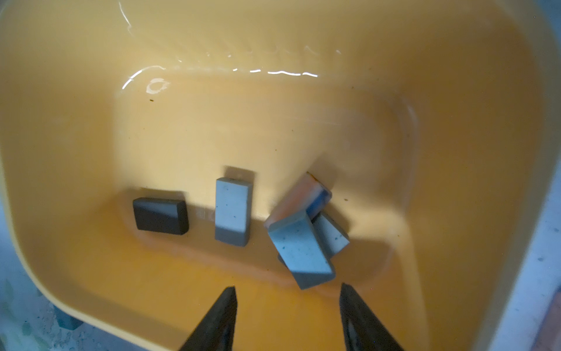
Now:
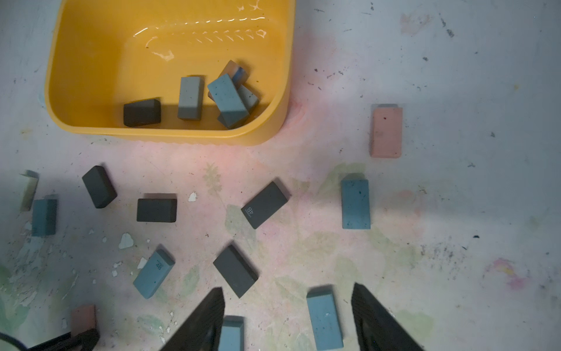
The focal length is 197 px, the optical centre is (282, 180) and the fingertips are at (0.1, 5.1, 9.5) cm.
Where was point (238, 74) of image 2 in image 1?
[319, 203]
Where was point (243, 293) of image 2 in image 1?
out of view
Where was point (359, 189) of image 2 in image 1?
out of view
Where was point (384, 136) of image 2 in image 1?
out of view
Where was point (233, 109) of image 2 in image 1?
[310, 270]
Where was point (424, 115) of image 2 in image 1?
out of view
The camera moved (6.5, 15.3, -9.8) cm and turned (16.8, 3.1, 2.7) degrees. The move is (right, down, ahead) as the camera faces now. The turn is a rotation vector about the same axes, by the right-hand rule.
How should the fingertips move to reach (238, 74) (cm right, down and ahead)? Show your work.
Same point in image 1: (319, 203)
Lens distortion: small
Corrected for the turn = (319, 203) rotated by (-16.8, -3.1, -2.7) degrees = (313, 263)
Disparity in y = 263 - 74 = 189 px
Pixels from centre = 263 - 180 = 83 px
Depth = (focal length × move down - pixels from centre × move ahead) / disparity = (197 × 15.3 - 83 × (-9.8)) / 189 = (3014.1 - (-813.4)) / 189 = 3827.5 / 189 = 20.3 cm
Right of the camera ≈ -4.5 cm
Down from the camera ≈ -10.3 cm
From the fingertips = (right, down, depth) - fingertips = (-4.5, -10.3, 20.3) - (0.1, 5.1, 9.5) = (-4.6, -15.4, 10.8) cm
Between the fingers? no
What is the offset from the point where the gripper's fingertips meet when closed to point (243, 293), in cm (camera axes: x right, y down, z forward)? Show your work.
Same point in image 1: out of view, so can't triangulate
Depth ≈ 19.9 cm
Right of the camera ≈ -3.9 cm
Down from the camera ≈ 10.6 cm
From the fingertips = (right, down, depth) - fingertips = (-3.9, 10.6, 19.9) - (0.1, 5.1, 9.5) = (-4.0, 5.5, 10.4) cm
Between the fingers? no
